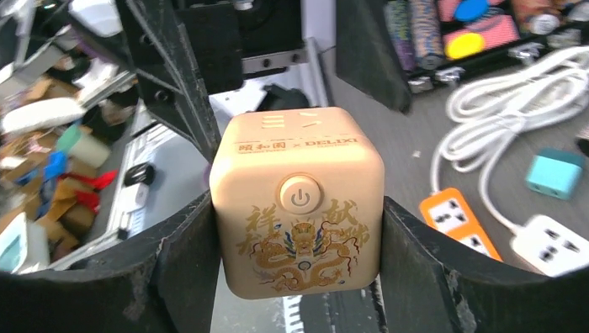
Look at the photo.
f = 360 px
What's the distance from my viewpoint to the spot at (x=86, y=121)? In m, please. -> 3.011 m.
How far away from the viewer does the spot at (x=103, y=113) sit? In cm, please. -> 162.7 cm.
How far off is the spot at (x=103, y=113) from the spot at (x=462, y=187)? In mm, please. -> 1603 mm.
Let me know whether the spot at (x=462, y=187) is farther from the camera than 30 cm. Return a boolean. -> True
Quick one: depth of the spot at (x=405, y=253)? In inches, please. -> 3.9 in.
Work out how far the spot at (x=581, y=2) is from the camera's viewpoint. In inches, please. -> 17.0 in.
